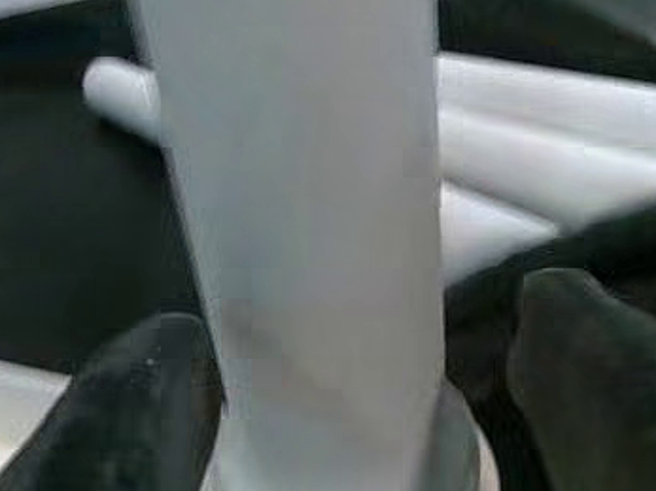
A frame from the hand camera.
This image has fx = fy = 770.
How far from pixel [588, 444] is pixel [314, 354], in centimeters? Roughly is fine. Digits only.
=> 3
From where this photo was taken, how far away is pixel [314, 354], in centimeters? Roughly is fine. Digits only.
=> 9
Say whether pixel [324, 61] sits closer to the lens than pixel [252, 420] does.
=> Yep.
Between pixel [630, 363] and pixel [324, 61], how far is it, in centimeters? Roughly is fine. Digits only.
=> 4
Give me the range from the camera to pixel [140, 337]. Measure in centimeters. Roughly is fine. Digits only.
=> 8
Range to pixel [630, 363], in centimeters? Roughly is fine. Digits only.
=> 8
